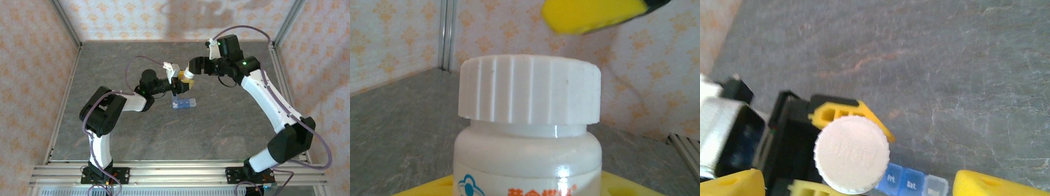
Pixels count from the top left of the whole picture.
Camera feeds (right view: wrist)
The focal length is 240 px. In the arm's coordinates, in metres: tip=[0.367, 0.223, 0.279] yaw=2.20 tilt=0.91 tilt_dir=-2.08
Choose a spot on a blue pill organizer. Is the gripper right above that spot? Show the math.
Blue pill organizer: pixel (914, 180)
Where the gripper would land: (890, 180)
Error right in the image ≈ -0.044 m (measured parallel to the ground, though from here the point appears right of the landing spot)
Error up in the image ≈ -0.004 m
Image right, in the arm's axes = (cos(yaw), sin(yaw)) = (cos(2.20), sin(2.20)) = (-0.589, 0.808)
Image up, in the arm's axes = (-sin(yaw), cos(yaw)) = (-0.808, -0.589)
Move = error right × image right + error up × image up = -0.044 × (-0.589, 0.808) + (-0.004) × (-0.808, -0.589) = (0.029, -0.033) m
Goal = tip + move = (0.367, 0.223) + (0.029, -0.033) = (0.396, 0.190) m
Length of the move = √(0.029² + (-0.033)²) = 0.044 m
Lined up (within 0.02 m)? 0.044 ≥ 0.02, so no
